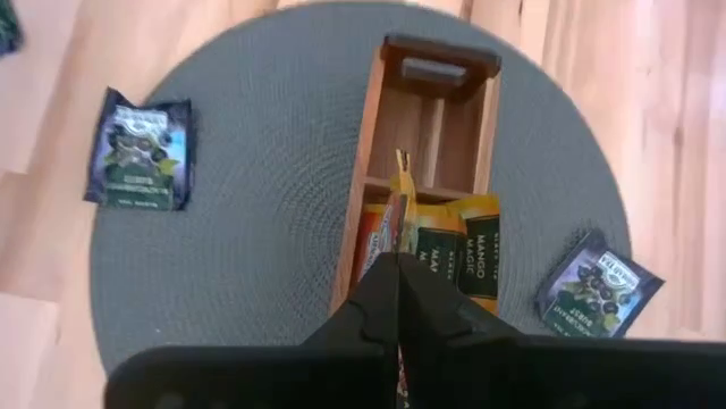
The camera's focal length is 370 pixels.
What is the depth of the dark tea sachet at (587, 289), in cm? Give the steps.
True size ~ 6.3 cm
Opposite edges: (558, 266), (631, 324)
Size in the image = sqrt((631 - 558)**2 + (324 - 266)**2) = 93 px
Distance from the camera = focal length * true size / size in the image = 370 * 6.3 / 93 = 25.1 cm
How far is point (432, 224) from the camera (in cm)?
20.0
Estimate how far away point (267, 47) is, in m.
0.268
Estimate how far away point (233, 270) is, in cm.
24.7
